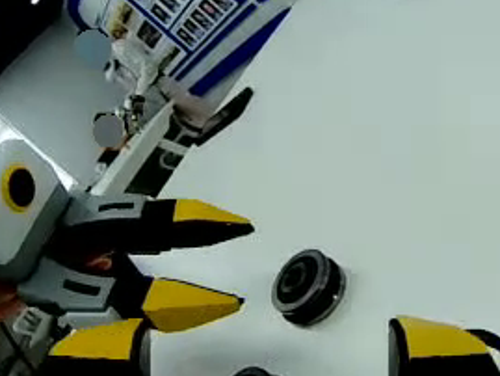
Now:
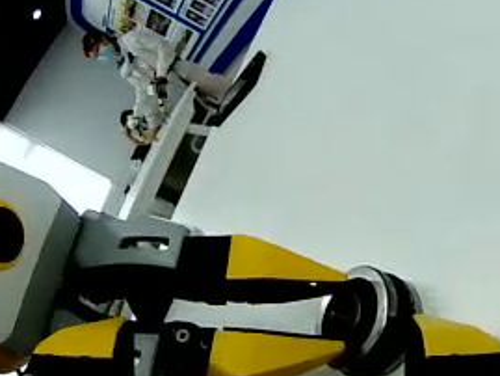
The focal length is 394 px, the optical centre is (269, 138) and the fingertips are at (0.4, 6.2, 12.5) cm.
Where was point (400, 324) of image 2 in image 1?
[327, 295]
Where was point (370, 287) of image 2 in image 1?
[314, 264]
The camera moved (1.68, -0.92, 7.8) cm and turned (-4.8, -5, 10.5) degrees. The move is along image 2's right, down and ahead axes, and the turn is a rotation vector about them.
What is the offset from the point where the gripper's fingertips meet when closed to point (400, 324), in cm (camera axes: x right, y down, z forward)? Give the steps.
In image 1: (327, 295)
Lens distortion: too large to triangulate
Depth ≈ 11.9 cm
Right of the camera ≈ 4.5 cm
Down from the camera ≈ 6.3 cm
From the fingertips = (right, down, depth) − fingertips = (4.5, 6.3, 11.9) − (0.4, 6.2, 12.5) = (4.1, 0.1, -0.6) cm
If I closed now, would that point be between the fingertips? maybe
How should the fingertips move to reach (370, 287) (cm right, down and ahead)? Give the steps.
In image 1: (314, 264)
Lens distortion: large, but it has little effect on this depth
Without the rotation = (314, 264) rotated by (4.8, 5, -10.5) degrees = (367, 217)
Parallax in y = 217 − 287 = -70 px
Pixels from centre = 217 − 138 = 79 px
Depth = (focal length × move down − pixels from centre × move ahead) ÷ parallax = (394 × (-0.92) − 79 × 7.8) ÷ (-70) = (-362.48 − 616.2) ÷ (-70) = -978.68 ÷ (-70) = 14.0 cm
Right of the camera ≈ 3.9 cm
Down from the camera ≈ 5.7 cm
From the fingertips = (right, down, depth) − fingertips = (3.9, 5.7, 14.0) − (0.4, 6.2, 12.5) = (3.5, -0.5, 1.5) cm
If I closed now, would that point be between the fingertips? maybe
